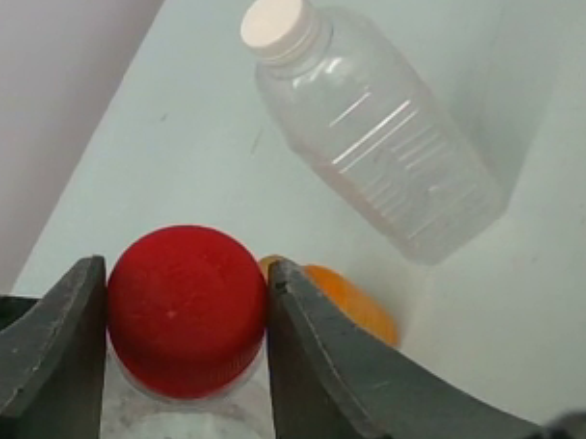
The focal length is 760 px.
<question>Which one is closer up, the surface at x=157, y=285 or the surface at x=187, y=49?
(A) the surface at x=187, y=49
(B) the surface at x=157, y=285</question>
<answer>B</answer>
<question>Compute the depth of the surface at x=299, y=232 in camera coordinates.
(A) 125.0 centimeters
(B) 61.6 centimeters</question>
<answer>B</answer>
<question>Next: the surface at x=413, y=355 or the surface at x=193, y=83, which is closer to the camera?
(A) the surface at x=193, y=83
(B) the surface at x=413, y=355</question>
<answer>B</answer>
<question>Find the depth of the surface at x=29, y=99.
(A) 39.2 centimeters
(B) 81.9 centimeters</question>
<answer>B</answer>
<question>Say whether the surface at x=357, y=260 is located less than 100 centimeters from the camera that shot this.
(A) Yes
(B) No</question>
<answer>A</answer>
